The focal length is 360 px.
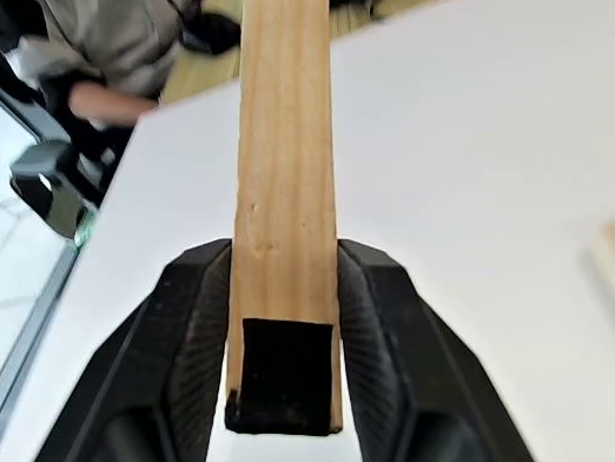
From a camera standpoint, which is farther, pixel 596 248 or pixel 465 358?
pixel 596 248

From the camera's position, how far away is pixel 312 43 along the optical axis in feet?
0.388

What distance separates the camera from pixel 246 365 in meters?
0.087

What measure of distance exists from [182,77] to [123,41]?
42.5cm

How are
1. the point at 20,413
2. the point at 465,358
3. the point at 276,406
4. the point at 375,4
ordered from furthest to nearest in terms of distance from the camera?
the point at 375,4 > the point at 20,413 > the point at 276,406 > the point at 465,358

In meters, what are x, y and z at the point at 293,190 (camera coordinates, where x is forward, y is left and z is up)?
(0.102, 0.004, 0.012)

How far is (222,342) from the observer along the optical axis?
83mm

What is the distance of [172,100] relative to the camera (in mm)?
441

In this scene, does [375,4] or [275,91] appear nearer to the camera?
[275,91]

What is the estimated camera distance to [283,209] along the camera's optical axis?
100 mm

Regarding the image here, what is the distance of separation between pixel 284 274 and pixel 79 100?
867 millimetres

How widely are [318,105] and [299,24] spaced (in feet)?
0.104

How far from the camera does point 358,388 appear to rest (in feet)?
0.249

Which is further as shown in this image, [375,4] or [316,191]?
[375,4]

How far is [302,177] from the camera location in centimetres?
10.3

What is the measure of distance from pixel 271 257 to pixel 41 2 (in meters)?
0.893

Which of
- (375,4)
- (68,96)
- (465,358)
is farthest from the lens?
(68,96)

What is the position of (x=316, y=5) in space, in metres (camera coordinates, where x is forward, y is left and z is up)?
(0.123, -0.003, 0.076)

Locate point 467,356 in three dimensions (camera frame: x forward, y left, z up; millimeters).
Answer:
(62, -27, -21)

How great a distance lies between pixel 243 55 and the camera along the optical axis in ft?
0.382

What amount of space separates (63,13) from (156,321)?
35.82 inches

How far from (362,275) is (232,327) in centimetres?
3.7

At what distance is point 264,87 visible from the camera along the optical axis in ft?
0.369
